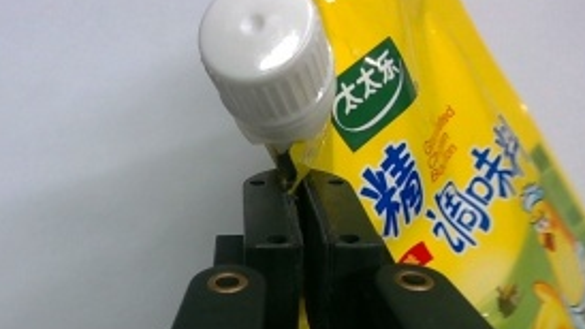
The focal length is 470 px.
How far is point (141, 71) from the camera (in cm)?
19.5
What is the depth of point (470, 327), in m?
0.066
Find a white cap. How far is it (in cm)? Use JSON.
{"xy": [270, 50], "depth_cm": 8.2}
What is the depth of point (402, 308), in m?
0.070
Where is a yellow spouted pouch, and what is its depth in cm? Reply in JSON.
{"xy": [475, 201], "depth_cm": 13.2}
